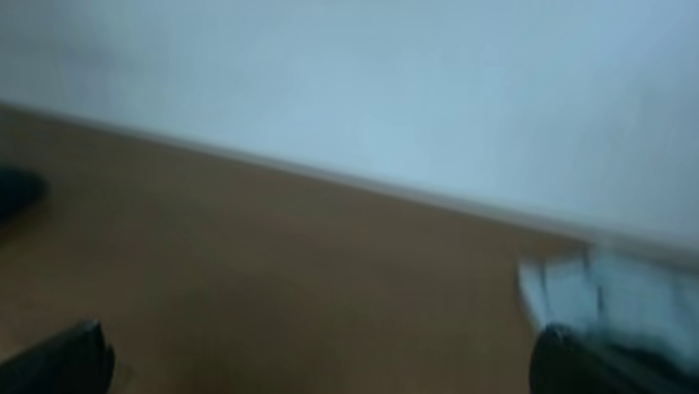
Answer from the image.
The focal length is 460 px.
Input: Which of the point at <21, 356> or the point at <154, 143> is the shorter distance from the camera?
Output: The point at <21, 356> is closer to the camera.
Input: Compute the depth of the point at <304, 48> in camera coordinates.
Output: I'd say 629mm.
Input: how far between the point at <338, 44> and the point at <186, 305>
Output: About 383mm.
Input: Is the point at <174, 237> nearer the camera than the point at <338, 44> is?
Output: yes
Input: Please report the distance between the lens and the point at <186, 305>.
Output: 441mm.
